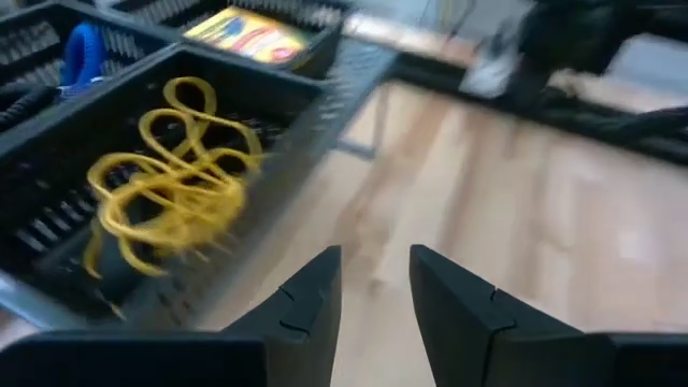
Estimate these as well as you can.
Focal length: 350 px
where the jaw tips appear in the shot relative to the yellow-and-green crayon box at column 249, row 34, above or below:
below
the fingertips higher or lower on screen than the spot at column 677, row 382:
higher
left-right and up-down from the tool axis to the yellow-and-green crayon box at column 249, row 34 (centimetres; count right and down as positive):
[-8.7, -8.2]
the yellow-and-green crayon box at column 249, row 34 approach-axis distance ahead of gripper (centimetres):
20.1
